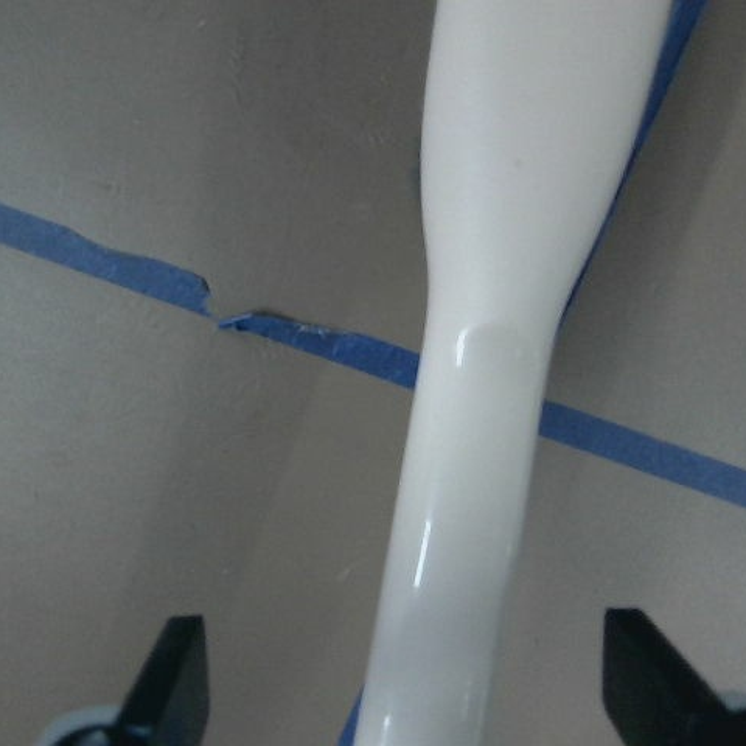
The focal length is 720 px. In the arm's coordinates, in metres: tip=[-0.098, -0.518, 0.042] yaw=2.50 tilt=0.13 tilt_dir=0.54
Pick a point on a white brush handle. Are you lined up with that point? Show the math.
White brush handle: at (538, 84)
Where the gripper would land: (397, 543)
Error right in the image ≈ 0.023 m
Error up in the image ≈ 0.112 m
Image right, in the arm's axes = (cos(yaw), sin(yaw)) = (cos(2.50), sin(2.50)) = (-0.801, 0.598)
Image up, in the arm's axes = (-sin(yaw), cos(yaw)) = (-0.598, -0.801)
Move = error right × image right + error up × image up = 0.023 × (-0.801, 0.598) + 0.112 × (-0.598, -0.801) = (-0.085, -0.076) m
New position = tip + move = (-0.098, -0.518) + (-0.085, -0.076) = (-0.183, -0.594) m
Length of the move = √((-0.085)² + (-0.076)²) = 0.114 m
Lined up (within 0.02 m)? 0.114 ≥ 0.02, so no
